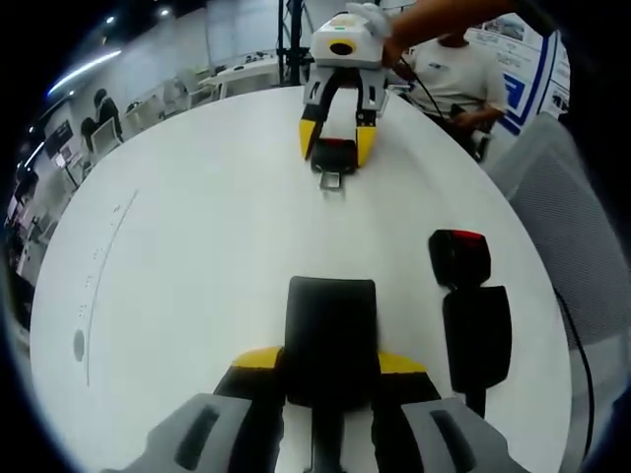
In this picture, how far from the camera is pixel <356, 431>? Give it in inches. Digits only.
3.9
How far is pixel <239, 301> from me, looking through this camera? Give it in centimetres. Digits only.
14.8
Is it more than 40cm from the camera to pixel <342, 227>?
no
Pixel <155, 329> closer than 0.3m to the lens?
yes
